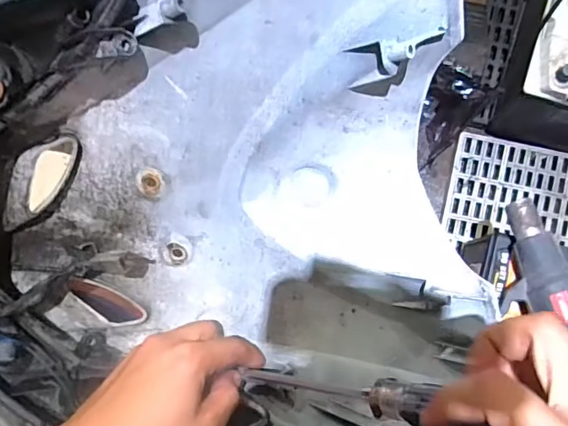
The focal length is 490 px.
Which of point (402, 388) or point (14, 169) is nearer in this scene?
point (402, 388)

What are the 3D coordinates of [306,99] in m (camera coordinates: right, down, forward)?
(0.018, -0.078, 0.352)

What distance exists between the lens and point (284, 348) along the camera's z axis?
1.335 ft

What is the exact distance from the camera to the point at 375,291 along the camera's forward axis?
0.37m

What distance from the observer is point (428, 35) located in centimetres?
29.6

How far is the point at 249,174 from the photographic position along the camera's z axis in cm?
39.6

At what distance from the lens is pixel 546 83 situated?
2.137 ft

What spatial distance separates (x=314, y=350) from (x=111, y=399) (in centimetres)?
15.9

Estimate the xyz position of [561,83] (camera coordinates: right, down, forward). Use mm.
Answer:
(378, -176, 637)

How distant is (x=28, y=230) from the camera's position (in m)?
0.45

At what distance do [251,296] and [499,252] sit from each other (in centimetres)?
37.7

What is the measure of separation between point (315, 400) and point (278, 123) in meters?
0.22

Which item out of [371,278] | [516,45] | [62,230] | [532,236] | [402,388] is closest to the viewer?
[402,388]

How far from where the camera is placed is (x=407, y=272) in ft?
1.19

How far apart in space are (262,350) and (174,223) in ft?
0.43

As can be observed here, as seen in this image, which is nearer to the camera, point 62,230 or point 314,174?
point 314,174

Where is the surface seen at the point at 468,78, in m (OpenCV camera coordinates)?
(0.290, -0.207, 0.750)

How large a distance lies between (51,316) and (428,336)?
317mm

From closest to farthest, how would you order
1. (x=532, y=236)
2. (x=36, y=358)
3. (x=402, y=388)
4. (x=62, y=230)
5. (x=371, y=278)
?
(x=402, y=388)
(x=371, y=278)
(x=36, y=358)
(x=62, y=230)
(x=532, y=236)

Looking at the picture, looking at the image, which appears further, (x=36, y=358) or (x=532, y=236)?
(x=532, y=236)

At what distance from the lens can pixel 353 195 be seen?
39.1cm

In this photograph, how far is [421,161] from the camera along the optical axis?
88.5 cm

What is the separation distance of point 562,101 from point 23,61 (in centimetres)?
63.8
